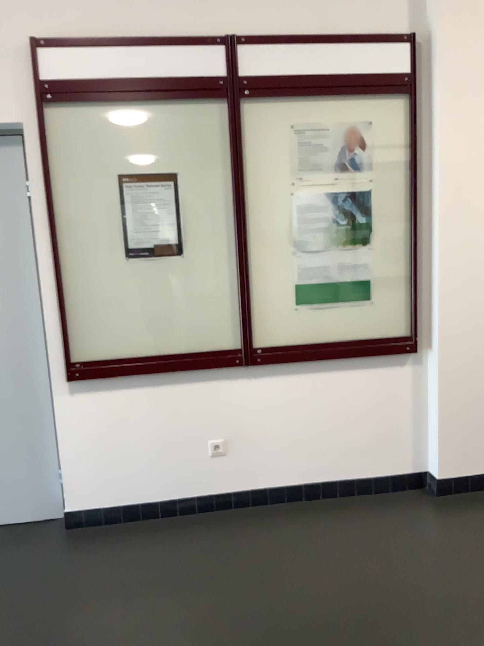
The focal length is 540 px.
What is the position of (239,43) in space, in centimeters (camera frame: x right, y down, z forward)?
(-2, -133, 259)

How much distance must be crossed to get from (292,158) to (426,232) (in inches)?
31.2

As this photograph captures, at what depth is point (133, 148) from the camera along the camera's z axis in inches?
103

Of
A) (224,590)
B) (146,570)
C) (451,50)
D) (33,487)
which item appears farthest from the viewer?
(33,487)

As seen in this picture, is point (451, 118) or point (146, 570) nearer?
point (146, 570)

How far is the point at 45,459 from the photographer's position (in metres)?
2.89

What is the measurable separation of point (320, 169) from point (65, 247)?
132 centimetres

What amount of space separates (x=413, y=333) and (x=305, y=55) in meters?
1.51

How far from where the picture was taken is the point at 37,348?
280 cm

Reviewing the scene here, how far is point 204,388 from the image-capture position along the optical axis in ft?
9.35

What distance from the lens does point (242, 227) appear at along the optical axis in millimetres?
2725

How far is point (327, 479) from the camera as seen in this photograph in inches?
118

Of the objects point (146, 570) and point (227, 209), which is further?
point (227, 209)

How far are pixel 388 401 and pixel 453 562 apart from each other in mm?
876

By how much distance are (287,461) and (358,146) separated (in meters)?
1.70

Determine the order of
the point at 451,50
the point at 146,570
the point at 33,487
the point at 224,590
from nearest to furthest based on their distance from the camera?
1. the point at 224,590
2. the point at 146,570
3. the point at 451,50
4. the point at 33,487

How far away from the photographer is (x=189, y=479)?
2.90 meters

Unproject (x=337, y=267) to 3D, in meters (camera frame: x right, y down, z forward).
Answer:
(0.49, -0.28, 2.81)

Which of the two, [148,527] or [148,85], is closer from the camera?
[148,85]

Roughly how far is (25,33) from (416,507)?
3.01 metres

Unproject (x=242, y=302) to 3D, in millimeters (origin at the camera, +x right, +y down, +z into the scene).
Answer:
(-5, -94, 2781)

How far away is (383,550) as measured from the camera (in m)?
2.49

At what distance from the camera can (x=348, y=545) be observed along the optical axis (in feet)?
8.34
